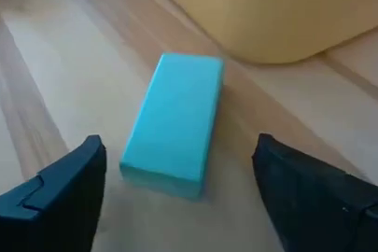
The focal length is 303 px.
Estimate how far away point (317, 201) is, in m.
0.07
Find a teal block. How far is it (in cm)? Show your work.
Location: (176, 128)
Endpoints: (137, 116), (212, 129)
Size in pixels = sqrt((212 - 137)^2 + (129 - 116)^2) = 76 px
Actual size: about 2.8 cm
Distance from the camera = focal length * actual size / size in pixels = 303 * 2.8 / 76 = 11.2 cm
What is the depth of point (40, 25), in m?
0.19
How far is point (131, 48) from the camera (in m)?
0.17
